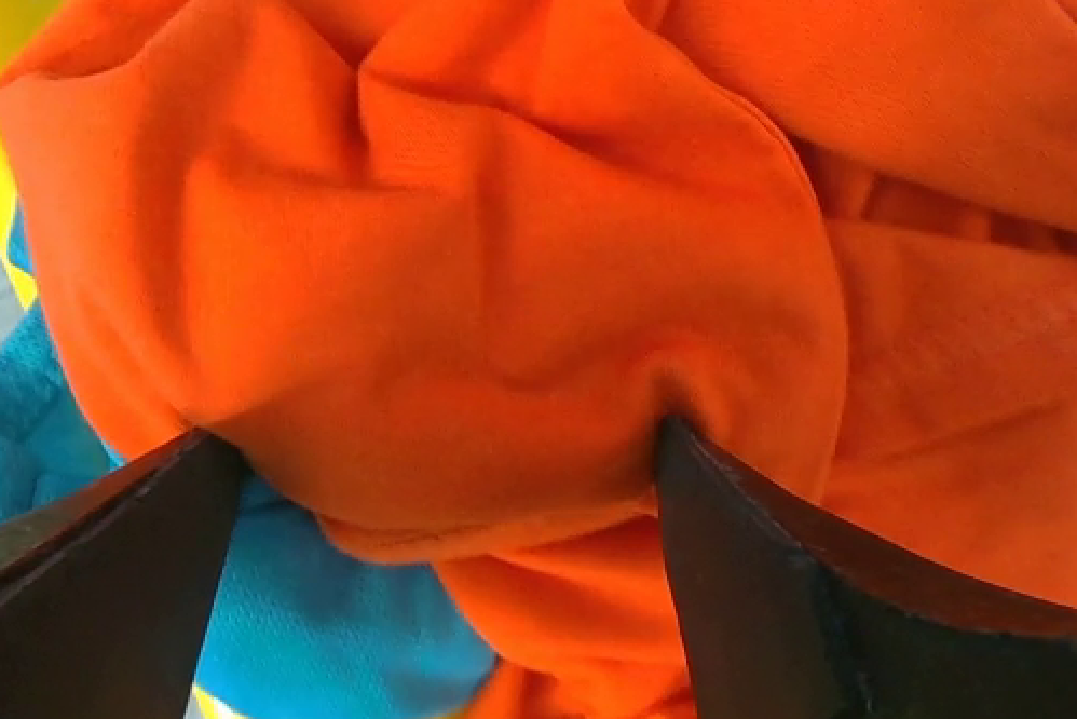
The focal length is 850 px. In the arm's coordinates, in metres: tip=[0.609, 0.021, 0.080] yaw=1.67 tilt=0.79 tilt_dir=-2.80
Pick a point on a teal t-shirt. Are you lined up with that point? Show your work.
Teal t-shirt: at (326, 622)
Going straight down, the gripper lands at: (441, 442)
Error right in the image ≈ -0.019 m
Error up in the image ≈ -0.032 m
Image right, in the arm's axes = (cos(yaw), sin(yaw)) = (cos(1.67), sin(1.67)) = (-0.099, 0.995)
Image up, in the arm's axes = (-sin(yaw), cos(yaw)) = (-0.995, -0.099)
Move = error right · image right + error up · image up = -0.019 · (-0.099, 0.995) + (-0.032) · (-0.995, -0.099) = (0.034, -0.016) m
New position = tip + move = (0.609, 0.021) + (0.034, -0.016) = (0.643, 0.005) m
Length of the move = √(0.034² + (-0.016)²) = 0.038 m
Lined up (within 0.02 m)? 0.038 ≥ 0.02, so no
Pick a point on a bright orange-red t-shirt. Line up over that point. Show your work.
Bright orange-red t-shirt: at (478, 212)
Going straight down, the gripper lands at: (441, 442)
Error right in the image ≈ 0.011 m
Error up in the image ≈ 0.039 m
Image right, in the arm's axes = (cos(yaw), sin(yaw)) = (cos(1.67), sin(1.67)) = (-0.099, 0.995)
Image up, in the arm's axes = (-sin(yaw), cos(yaw)) = (-0.995, -0.099)
Move = error right · image right + error up · image up = 0.011 · (-0.099, 0.995) + 0.039 · (-0.995, -0.099) = (-0.040, 0.007) m
New position = tip + move = (0.609, 0.021) + (-0.040, 0.007) = (0.569, 0.028) m
Length of the move = √((-0.040)² + 0.007²) = 0.041 m
Lined up before moving (within 0.02 m)? 0.041 ≥ 0.02, so no
